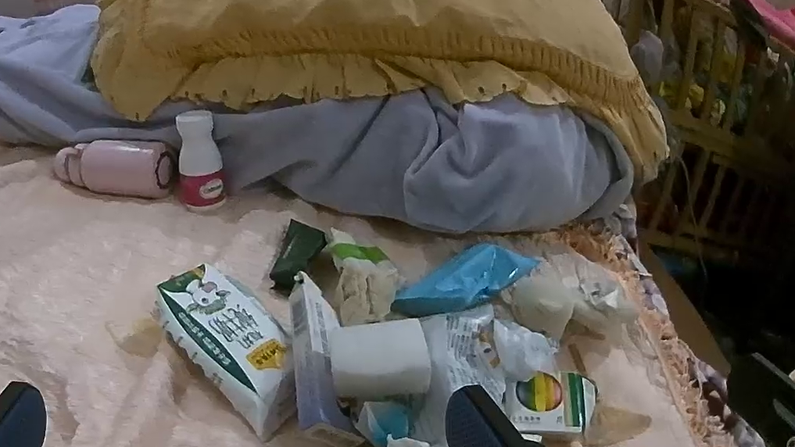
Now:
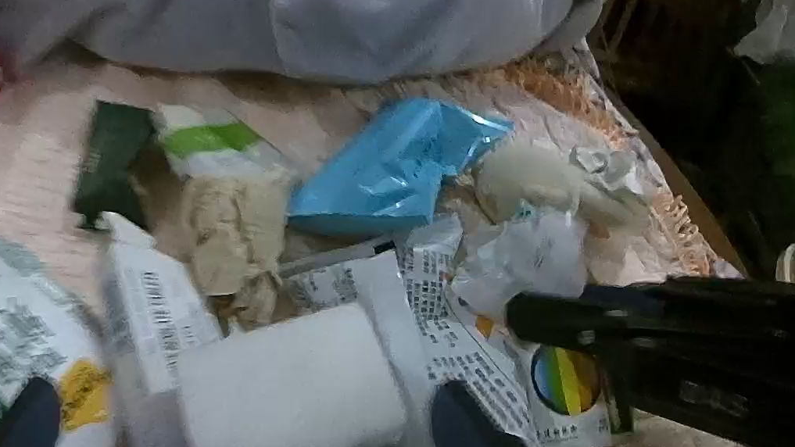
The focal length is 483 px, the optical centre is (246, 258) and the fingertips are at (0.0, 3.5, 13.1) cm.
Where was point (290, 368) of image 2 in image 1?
[383, 345]
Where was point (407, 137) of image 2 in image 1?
[470, 263]
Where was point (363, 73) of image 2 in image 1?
[454, 226]
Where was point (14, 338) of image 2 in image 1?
[236, 322]
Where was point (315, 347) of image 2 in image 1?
[396, 338]
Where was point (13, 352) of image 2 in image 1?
[235, 328]
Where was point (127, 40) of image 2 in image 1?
[313, 185]
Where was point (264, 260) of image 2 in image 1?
[378, 314]
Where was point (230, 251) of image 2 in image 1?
[361, 304]
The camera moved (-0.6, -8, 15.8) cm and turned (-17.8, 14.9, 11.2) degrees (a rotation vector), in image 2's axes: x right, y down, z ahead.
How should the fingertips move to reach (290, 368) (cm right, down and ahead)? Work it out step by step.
In image 1: (383, 345)
Lens distortion: small
Without the rotation = (383, 345) rotated by (17.8, -14.9, -11.2) degrees = (253, 178)
Disparity in y = 178 - 368 = -190 px
Pixels from centre = 178 - 258 = -80 px
Depth = (focal length × move down - pixels from centre × move ahead) / disparity = (483 × (-8) - (-80) × 15.8) / (-190) = (-3864 - (-1264)) / (-190) = -2600 / (-190) = 13.7 cm
Right of the camera = (x - centre x) × depth / focal length = (290 - 246) × 13.7 / 483 = 1.2 cm
Down from the camera = (y - centre y) × depth / focal length = (368 - 258) × 13.7 / 483 = 3.1 cm
Offset = (right, down, depth) - fingertips = (1.2, 3.1, 13.7) - (0.0, 3.5, 13.1) = (1.2, -0.4, 0.6) cm
Between the fingers? maybe
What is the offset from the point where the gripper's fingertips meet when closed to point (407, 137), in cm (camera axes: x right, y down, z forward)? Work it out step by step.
In image 1: (470, 263)
Lens distortion: too large to triangulate
Estimated depth ≈ 22.4 cm
Right of the camera ≈ 8.0 cm
Down from the camera ≈ -6.0 cm
Offset = (right, down, depth) - fingertips = (8.0, -6.0, 22.4) - (0.0, 3.5, 13.1) = (8.0, -9.5, 9.3) cm
Between the fingers? no
